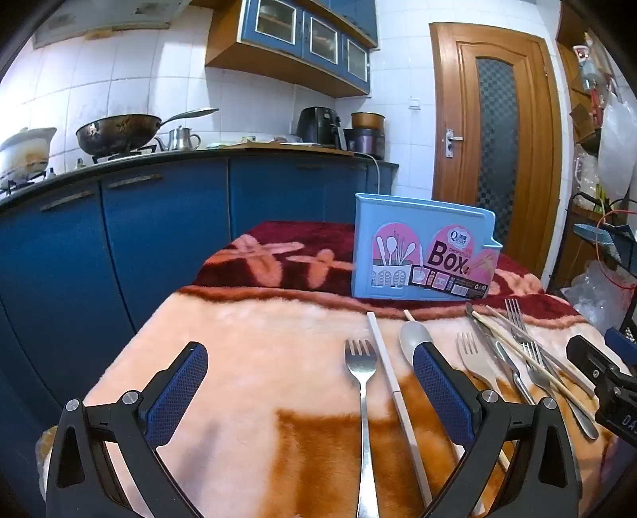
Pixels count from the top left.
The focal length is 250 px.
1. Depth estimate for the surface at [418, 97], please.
around 120.6 centimeters
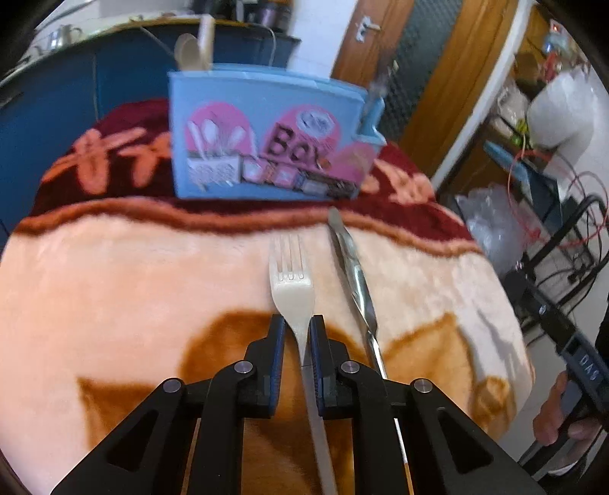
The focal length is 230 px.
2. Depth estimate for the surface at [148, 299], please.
around 12.2 centimeters
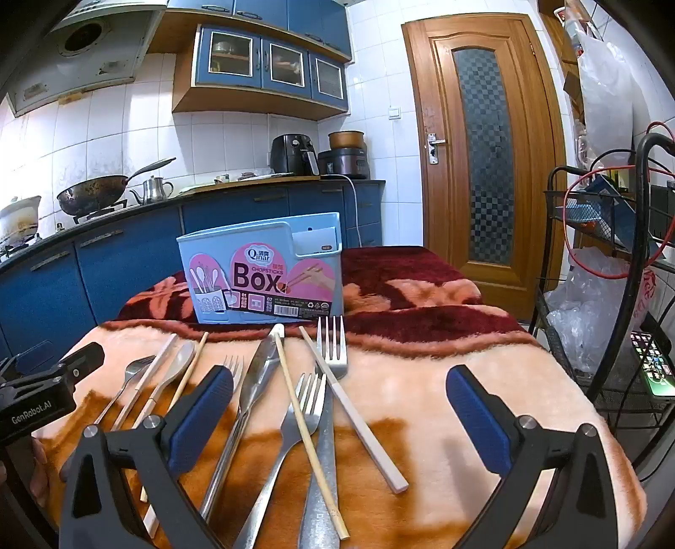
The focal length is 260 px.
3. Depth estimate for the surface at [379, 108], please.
around 134.0 centimeters
